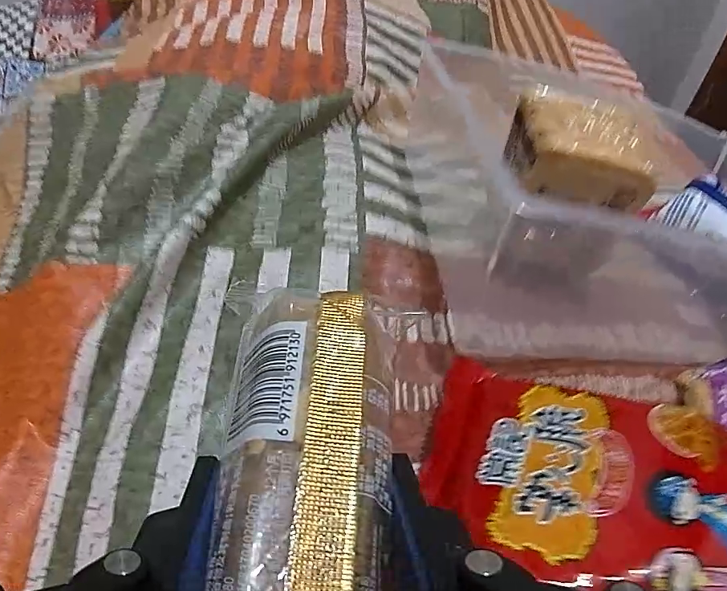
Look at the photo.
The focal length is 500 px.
(1) Find the depth of pixel (464, 487). [mm] Answer in a sentence.
Solution: The camera is 138 mm from pixel (464, 487).
(2) What's the z-distance of pixel (224, 131) from the camera? [mm] Tell me briefly.
Solution: Roughly 223 mm.
(3) What's the spatial distance between pixel (464, 487) and pixel (224, 131)? [mm] Tell me briefly.
Solution: Roughly 188 mm in a straight line.
(4) Along the viewing direction, how far away is pixel (516, 211)? [mm] Answer in a sentence.
Solution: It's roughly 135 mm from the lens.
(5) Out of pixel (516, 53) and pixel (240, 98), which one is the farther away? Answer in a sentence.
Solution: My answer is pixel (516, 53).
(6) Which lies at the greater depth: pixel (426, 282) or pixel (134, 301)? Answer in a sentence.
Solution: Pixel (426, 282) is further.
(7) Using depth, how far is pixel (240, 98) from pixel (426, 282)? [mm] Answer in a sentence.
Solution: They're about 139 mm apart.
